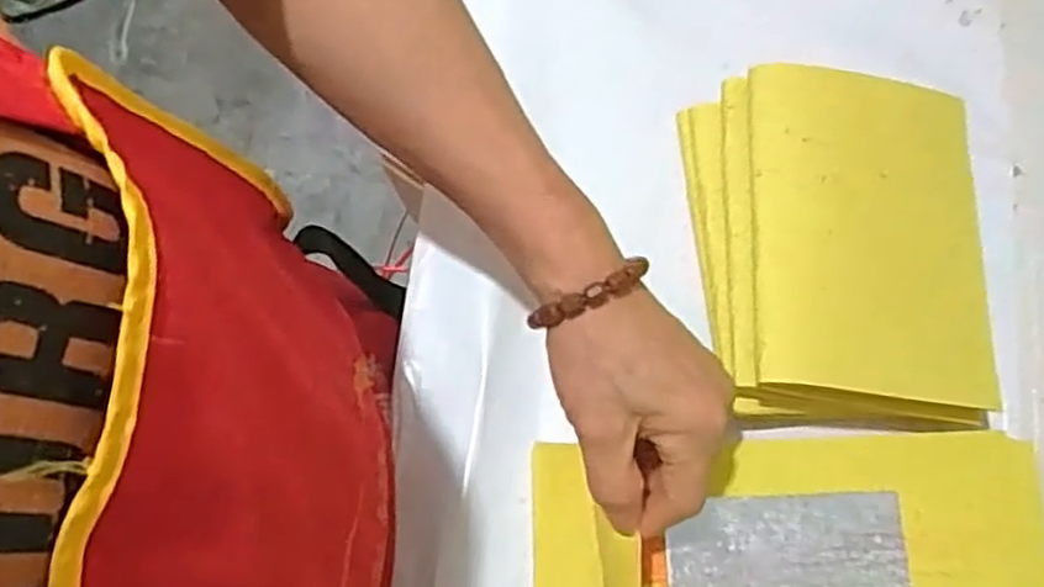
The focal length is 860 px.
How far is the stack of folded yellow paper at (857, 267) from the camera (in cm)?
40.5
